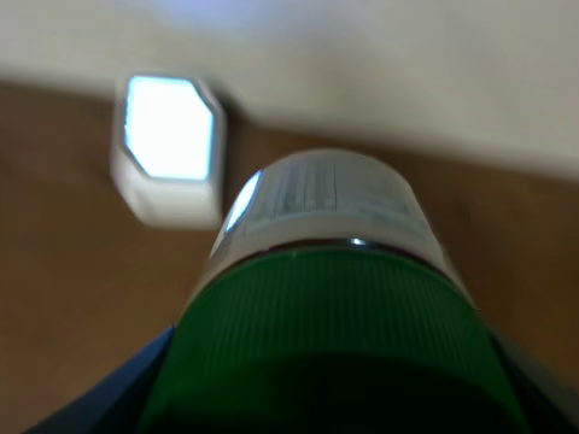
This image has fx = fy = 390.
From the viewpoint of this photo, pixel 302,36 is 0.379 m away.
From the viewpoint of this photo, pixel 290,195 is 0.085 m away.
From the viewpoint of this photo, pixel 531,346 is 0.401 m away.
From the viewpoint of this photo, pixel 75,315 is 0.389 m away.
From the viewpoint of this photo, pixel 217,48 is 0.411 m away.
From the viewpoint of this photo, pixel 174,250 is 0.420 m away.
